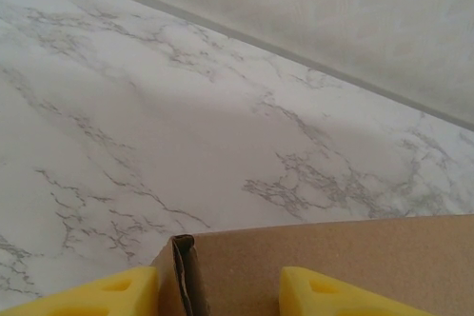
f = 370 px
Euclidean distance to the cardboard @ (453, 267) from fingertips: 3.8 inches
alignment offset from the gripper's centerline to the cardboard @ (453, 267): right by 3.4 inches, down by 1.1 inches
